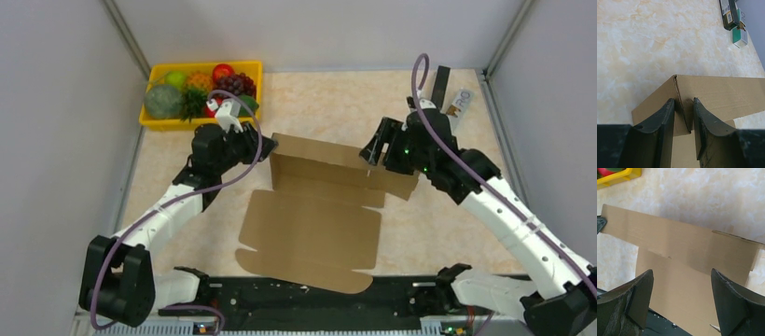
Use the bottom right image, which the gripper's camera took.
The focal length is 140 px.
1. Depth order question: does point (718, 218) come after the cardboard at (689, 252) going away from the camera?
yes
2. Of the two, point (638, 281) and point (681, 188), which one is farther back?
point (681, 188)
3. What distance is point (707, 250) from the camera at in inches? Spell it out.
seven inches
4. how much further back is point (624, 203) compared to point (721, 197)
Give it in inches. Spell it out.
eight inches
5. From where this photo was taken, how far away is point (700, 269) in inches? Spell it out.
seven inches
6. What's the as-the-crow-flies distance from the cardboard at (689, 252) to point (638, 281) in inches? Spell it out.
four inches
